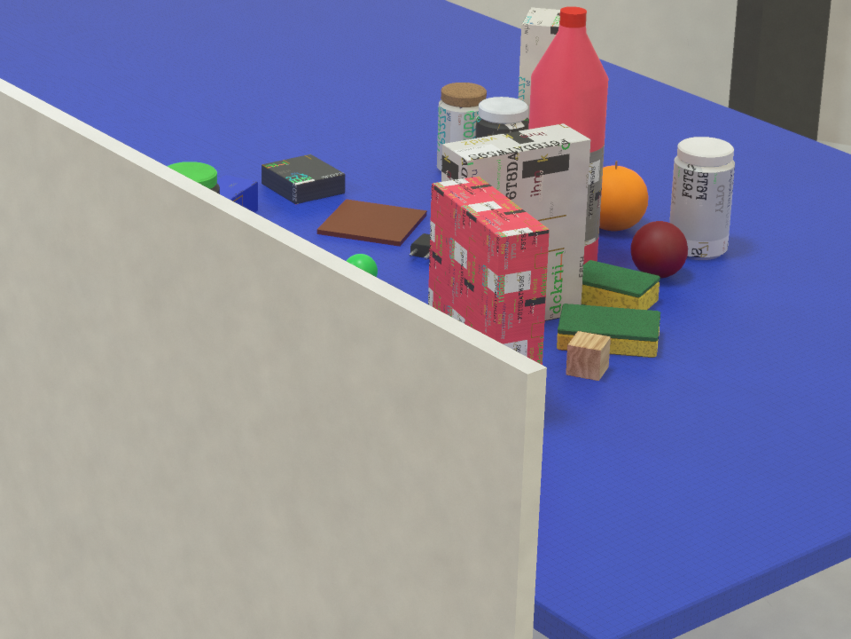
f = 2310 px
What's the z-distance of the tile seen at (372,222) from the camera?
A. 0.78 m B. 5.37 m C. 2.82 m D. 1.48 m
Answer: C. 2.82 m
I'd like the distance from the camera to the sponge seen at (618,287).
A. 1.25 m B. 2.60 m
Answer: B. 2.60 m
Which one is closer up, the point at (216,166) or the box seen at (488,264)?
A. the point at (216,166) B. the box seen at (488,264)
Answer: B. the box seen at (488,264)
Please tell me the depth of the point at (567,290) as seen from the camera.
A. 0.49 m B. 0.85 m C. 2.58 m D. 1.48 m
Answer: C. 2.58 m
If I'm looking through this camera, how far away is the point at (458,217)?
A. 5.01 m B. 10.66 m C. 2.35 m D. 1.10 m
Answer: C. 2.35 m
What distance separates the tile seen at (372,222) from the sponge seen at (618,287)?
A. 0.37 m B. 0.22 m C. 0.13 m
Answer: A. 0.37 m
